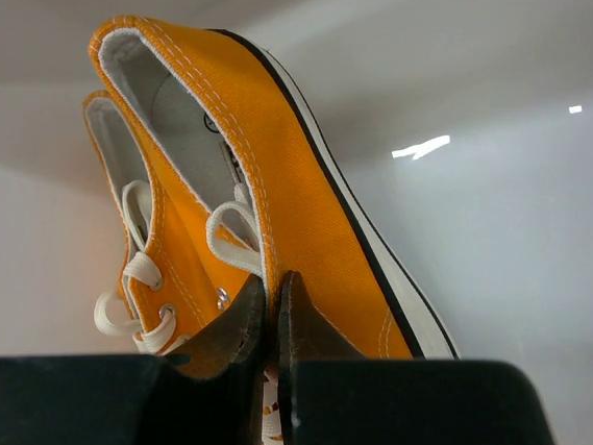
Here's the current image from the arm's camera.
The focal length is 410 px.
Q: Of the two, point [397, 24] and point [25, 347], which one is farther back? Answer in a sentence.
A: Of point [397, 24] and point [25, 347], the one with the larger depth is point [397, 24].
Q: Give the depth of point [497, 71] relative to the camera. Answer in a sentence.
A: The camera is separated from point [497, 71] by 0.216 metres.
Q: Say how far point [497, 71] is from point [74, 349]. Answer in a sentence.
A: Taking depth into account, point [497, 71] and point [74, 349] are 0.262 metres apart.
Q: Need to know the nearer one: point [97, 355] or point [74, 349]. Answer in a sentence.
A: Between point [97, 355] and point [74, 349], the one that comes first in depth is point [97, 355].
Q: Camera-to-point [168, 85] range? Answer in a sentence.
A: The camera is separated from point [168, 85] by 0.141 metres.
Q: What is the distance between the camera and point [590, 253]? Answer in a sentence.
A: The estimated depth of point [590, 253] from the camera is 0.237 metres.
Q: How far from point [590, 253] is point [97, 355]? Answer in a sentence.
A: Taking depth into account, point [97, 355] and point [590, 253] are 0.276 metres apart.
